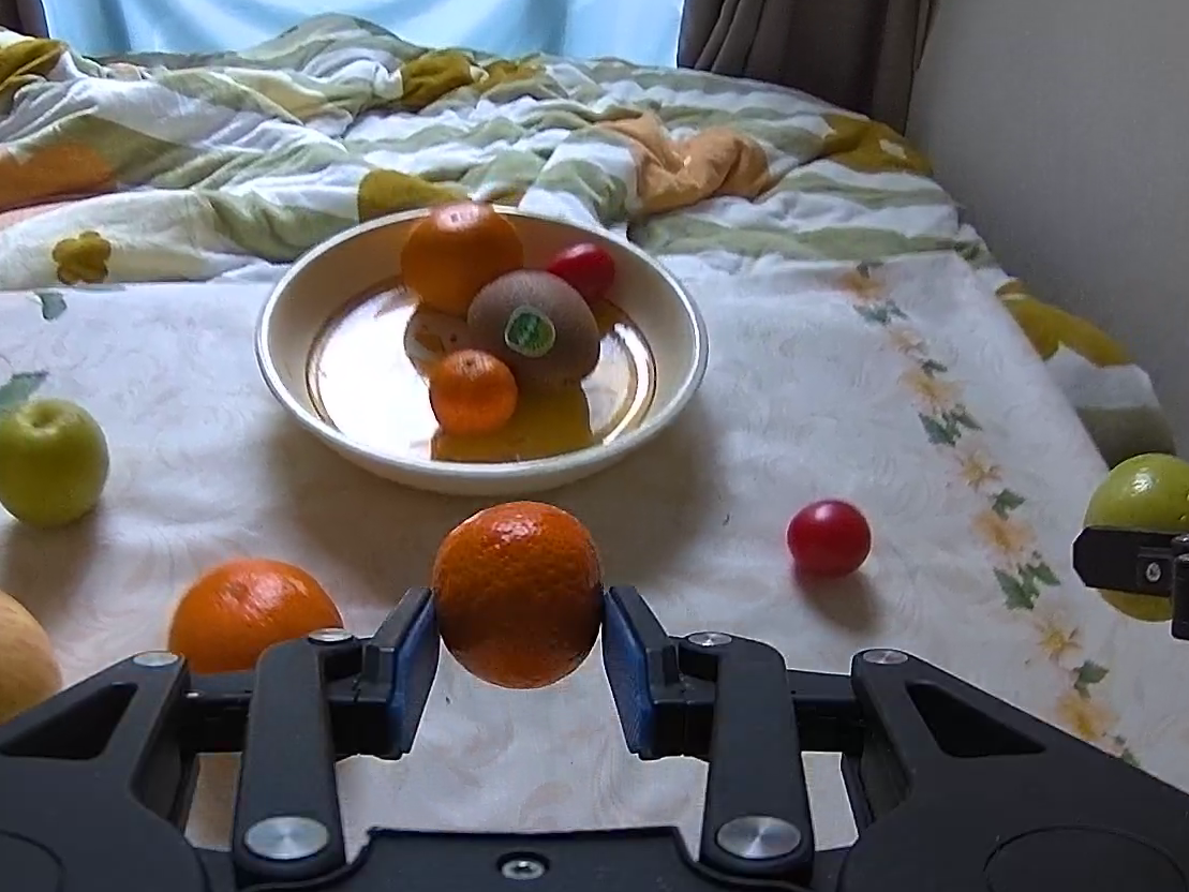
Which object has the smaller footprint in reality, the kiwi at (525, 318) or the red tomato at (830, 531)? the red tomato
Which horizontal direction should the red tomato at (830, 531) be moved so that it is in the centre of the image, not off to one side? left
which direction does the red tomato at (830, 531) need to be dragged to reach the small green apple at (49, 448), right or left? left
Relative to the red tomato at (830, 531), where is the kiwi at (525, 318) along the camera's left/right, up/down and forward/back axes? 115mm to the left, 84mm up, 46mm forward
